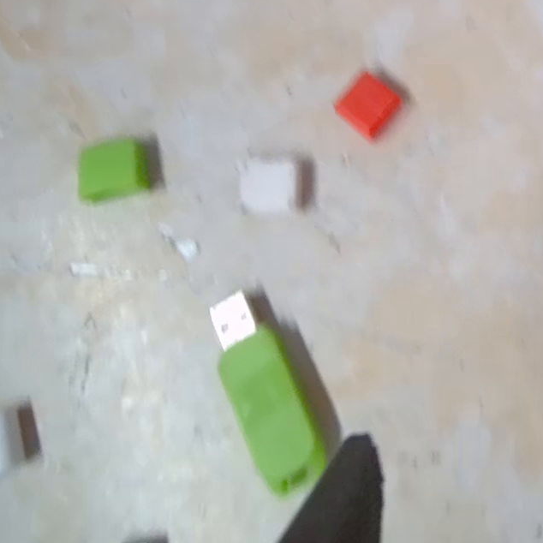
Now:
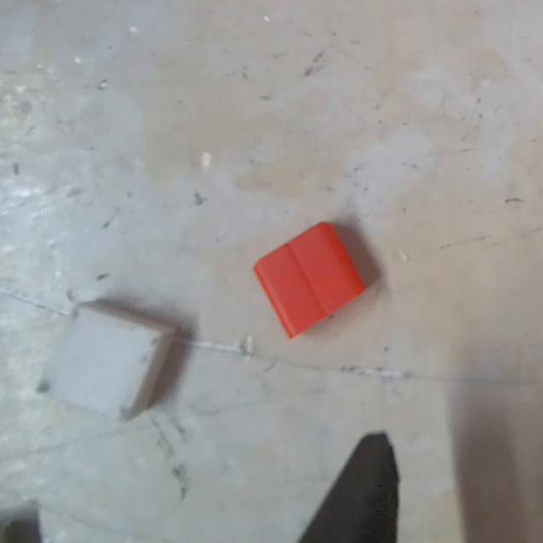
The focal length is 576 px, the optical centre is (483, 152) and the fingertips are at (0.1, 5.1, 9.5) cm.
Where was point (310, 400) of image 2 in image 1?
[392, 176]
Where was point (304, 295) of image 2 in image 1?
[368, 114]
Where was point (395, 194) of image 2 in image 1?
[400, 46]
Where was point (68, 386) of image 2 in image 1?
[255, 203]
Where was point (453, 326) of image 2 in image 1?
[460, 106]
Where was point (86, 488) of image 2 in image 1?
[284, 264]
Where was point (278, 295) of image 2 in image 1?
[354, 119]
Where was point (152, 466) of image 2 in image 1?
[316, 242]
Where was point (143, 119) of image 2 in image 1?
[242, 61]
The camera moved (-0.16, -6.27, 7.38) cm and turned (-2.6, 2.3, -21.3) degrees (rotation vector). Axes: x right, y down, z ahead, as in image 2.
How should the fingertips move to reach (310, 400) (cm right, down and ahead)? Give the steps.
Match in image 1: (392, 176)
Lens distortion: small
With the camera's turn undone = (392, 176) rotated by (2.6, -2.3, 21.3) degrees = (371, 111)
Parallax in y = 111 - 400 = -289 px
Pixels from centre = 111 - 152 = -41 px
Depth = (focal length * move down - pixels from centre * move ahead) / parallax = (576 * (-6.27) - (-41) * 7.38) / (-289) = (-3611.52 - (-302.58)) / (-289) = -3308.94 / (-289) = 11.4 cm
Right of the camera ≈ -3.5 cm
Down from the camera ≈ 4.6 cm
Offset = (right, down, depth) - fingertips = (-3.5, 4.6, 11.4) - (0.1, 5.1, 9.5) = (-3.6, -0.5, 1.9) cm
Is that point where the fingertips would close? no
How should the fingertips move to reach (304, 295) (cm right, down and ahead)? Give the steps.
Match in image 1: (368, 114)
Lens distortion: small
With the camera's turn undone = (368, 114) rotated by (2.6, -2.3, 21.3) degrees = (370, 44)
Parallax in y = 44 - 295 = -251 px
Pixels from centre = 44 - 152 = -108 px
Depth = (focal length * move down - pixels from centre * move ahead) / parallax = (576 * (-6.27) - (-108) * 7.38) / (-251) = (-3611.52 - (-797.04)) / (-251) = -2814.48 / (-251) = 11.2 cm
Right of the camera ≈ -3.5 cm
Down from the camera ≈ 2.6 cm
Offset = (right, down, depth) - fingertips = (-3.5, 2.6, 11.2) - (0.1, 5.1, 9.5) = (-3.6, -2.5, 1.7) cm
Is that point where the fingertips would close? no
